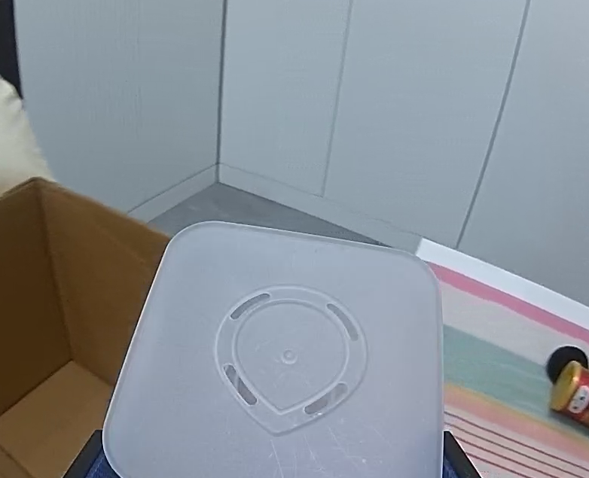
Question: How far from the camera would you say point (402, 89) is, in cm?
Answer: 123.8 centimeters

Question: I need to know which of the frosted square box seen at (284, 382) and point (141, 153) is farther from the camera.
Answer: Point (141, 153)

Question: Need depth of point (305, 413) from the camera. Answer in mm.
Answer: 102 millimeters

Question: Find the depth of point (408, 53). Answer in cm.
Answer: 118.3 centimeters

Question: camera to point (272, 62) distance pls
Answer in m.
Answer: 1.399 meters

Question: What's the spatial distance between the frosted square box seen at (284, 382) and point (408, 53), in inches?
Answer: 49.3 inches

